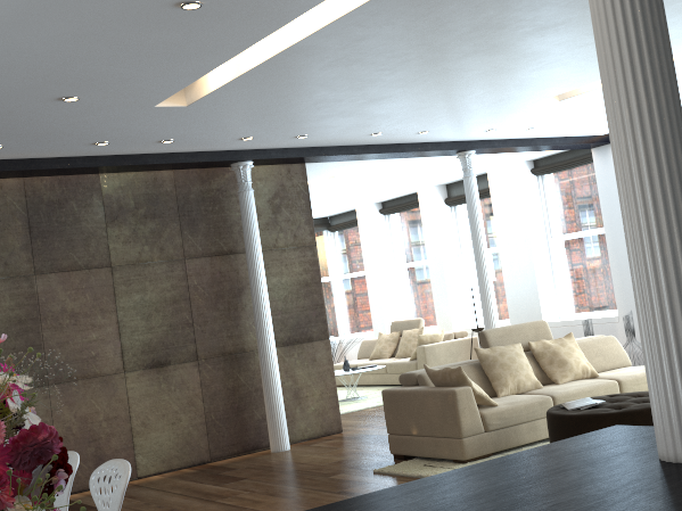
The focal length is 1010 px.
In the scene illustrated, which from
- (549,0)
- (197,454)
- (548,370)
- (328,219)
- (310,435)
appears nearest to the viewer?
(549,0)

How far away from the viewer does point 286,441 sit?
10.0 metres

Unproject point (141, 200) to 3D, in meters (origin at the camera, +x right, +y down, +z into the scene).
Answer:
(-1.93, -0.53, 9.82)

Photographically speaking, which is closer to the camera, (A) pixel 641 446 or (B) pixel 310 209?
(A) pixel 641 446

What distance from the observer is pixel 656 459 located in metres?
2.24

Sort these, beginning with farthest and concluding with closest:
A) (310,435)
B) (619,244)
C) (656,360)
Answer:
(619,244) → (310,435) → (656,360)

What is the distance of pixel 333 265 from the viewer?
63.4 ft

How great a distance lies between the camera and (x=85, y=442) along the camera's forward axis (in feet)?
30.4

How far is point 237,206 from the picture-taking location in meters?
10.4

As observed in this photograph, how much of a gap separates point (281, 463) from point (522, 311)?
20.9 feet

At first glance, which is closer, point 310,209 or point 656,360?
point 656,360

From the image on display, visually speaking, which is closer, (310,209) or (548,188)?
(310,209)

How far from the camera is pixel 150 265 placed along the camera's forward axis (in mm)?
9798

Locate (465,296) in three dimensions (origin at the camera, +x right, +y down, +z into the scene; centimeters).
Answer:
(199, 65, 1619)

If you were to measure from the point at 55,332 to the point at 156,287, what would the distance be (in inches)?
42.0

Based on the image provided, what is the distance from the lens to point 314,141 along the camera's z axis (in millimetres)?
10120

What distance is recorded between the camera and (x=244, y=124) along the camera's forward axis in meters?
8.68

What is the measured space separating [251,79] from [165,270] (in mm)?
3354

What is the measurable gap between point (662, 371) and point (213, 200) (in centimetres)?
833

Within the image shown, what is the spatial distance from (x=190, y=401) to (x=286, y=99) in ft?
11.3

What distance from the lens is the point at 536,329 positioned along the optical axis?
9234mm

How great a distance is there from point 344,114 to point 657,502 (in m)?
7.22

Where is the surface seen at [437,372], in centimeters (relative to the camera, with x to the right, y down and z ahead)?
(77, 93, 802)
